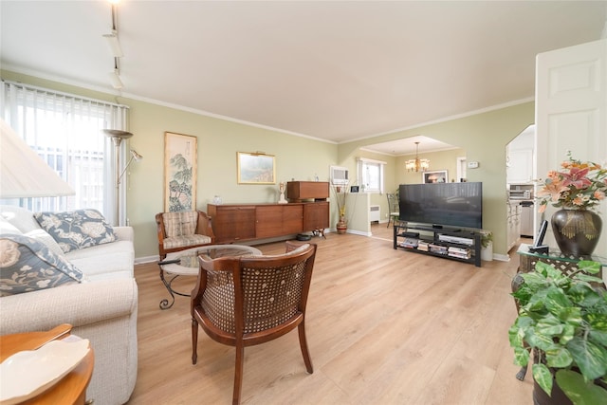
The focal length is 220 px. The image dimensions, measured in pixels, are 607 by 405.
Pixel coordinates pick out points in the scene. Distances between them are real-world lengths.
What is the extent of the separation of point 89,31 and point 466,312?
14.1 ft

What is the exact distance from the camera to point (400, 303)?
225cm

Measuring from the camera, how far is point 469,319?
1970 mm

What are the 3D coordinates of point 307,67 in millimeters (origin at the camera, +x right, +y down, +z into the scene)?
(49, -1544, 2559)

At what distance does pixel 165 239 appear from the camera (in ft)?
10.1

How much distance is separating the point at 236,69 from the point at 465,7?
2.22 m

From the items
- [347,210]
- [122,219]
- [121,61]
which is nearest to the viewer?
[121,61]

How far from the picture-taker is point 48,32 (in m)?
2.02

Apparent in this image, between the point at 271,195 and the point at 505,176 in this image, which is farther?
the point at 271,195

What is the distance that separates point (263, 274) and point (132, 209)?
10.9ft

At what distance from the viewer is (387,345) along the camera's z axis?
164 centimetres

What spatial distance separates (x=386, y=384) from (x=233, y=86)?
3.46 m

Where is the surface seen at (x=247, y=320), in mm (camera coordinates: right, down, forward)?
(-289, 603, 1145)

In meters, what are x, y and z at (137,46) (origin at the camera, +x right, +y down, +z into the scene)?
(-1.63, -1.54, 2.20)

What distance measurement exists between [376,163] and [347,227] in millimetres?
2724

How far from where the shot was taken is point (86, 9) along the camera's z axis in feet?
5.82

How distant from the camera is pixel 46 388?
562 millimetres

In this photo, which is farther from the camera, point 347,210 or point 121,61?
point 347,210

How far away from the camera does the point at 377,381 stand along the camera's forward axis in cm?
133

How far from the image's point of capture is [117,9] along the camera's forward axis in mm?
1762

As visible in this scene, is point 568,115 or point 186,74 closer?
point 568,115

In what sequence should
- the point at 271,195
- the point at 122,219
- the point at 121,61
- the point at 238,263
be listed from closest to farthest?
1. the point at 238,263
2. the point at 121,61
3. the point at 122,219
4. the point at 271,195

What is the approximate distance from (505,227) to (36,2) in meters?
5.95
